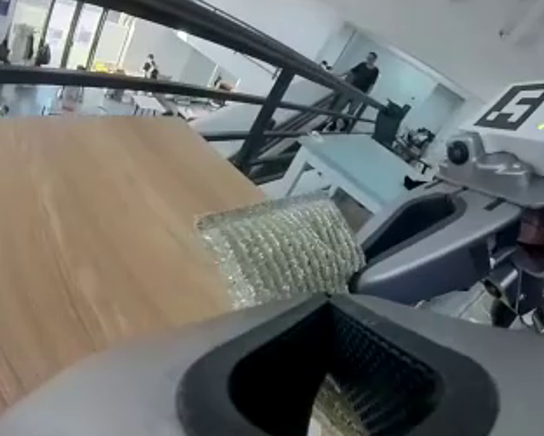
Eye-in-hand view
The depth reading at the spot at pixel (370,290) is 12.9 centimeters.
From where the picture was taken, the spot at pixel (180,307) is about 30.7 centimeters away.
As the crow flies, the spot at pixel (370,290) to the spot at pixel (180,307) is 24.5 centimeters.
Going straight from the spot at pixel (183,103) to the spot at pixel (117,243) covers 696.5 centimeters.
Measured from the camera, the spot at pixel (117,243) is 32.8 centimeters away.
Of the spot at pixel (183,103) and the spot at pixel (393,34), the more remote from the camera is the spot at pixel (183,103).
